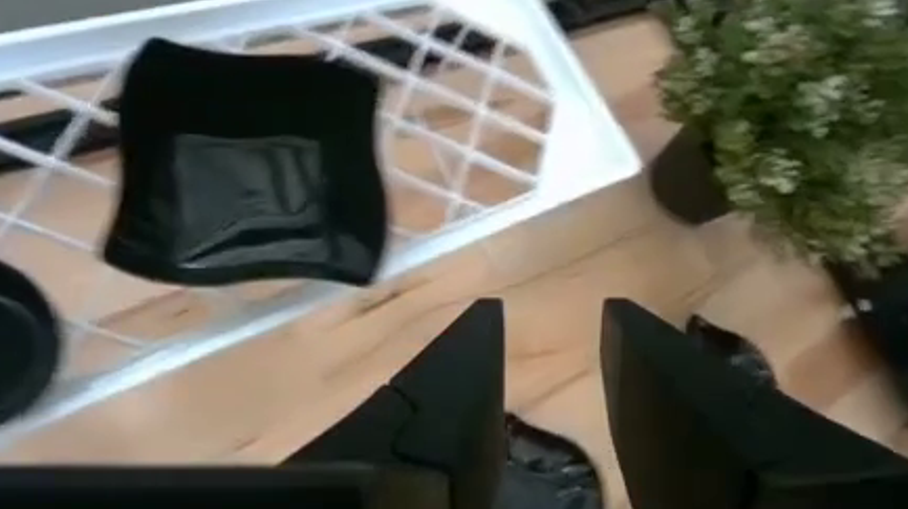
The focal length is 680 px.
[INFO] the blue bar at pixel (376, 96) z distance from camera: Not visible
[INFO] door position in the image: Not in view
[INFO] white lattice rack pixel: (512, 32)
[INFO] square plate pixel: (250, 170)
